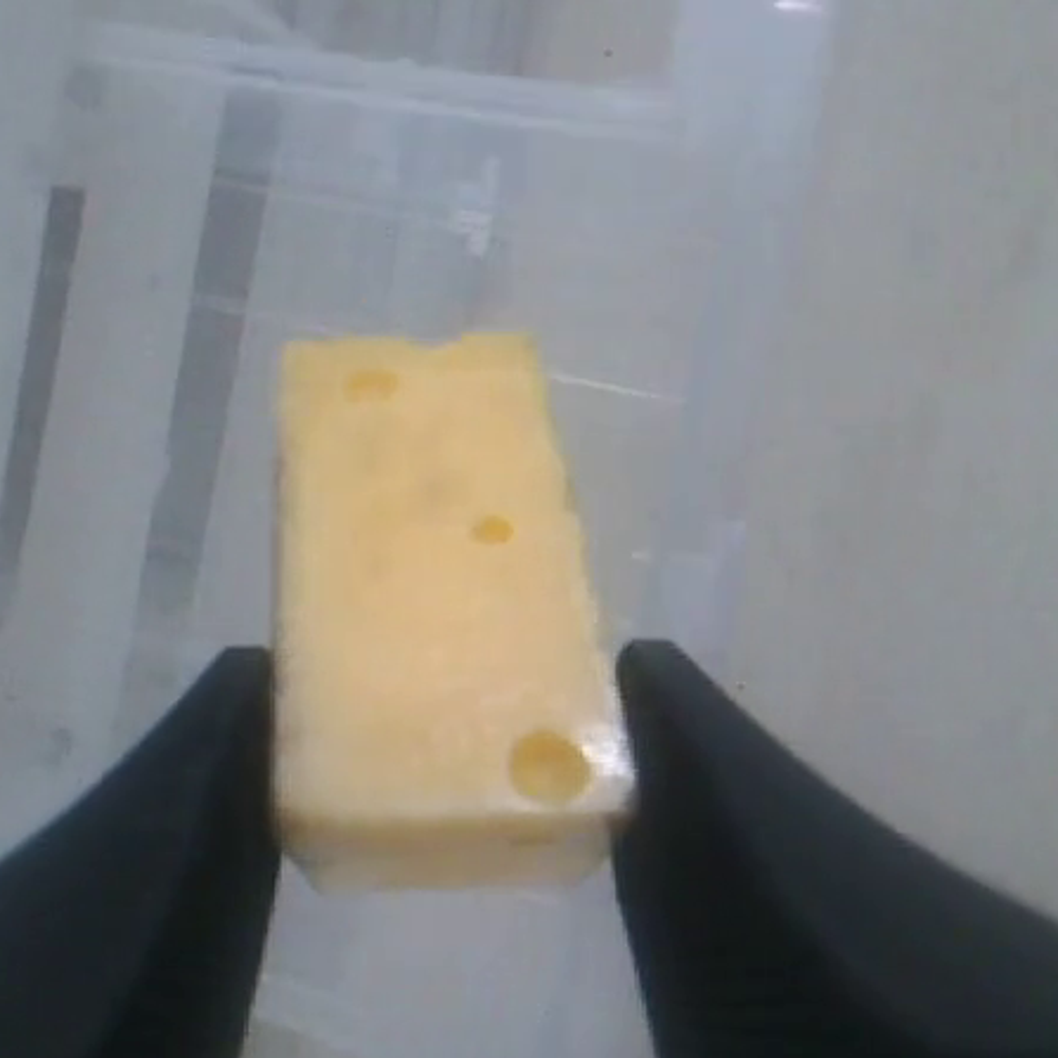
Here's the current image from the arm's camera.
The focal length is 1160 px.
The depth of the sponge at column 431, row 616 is 12 cm.
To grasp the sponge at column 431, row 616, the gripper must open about 3 cm.
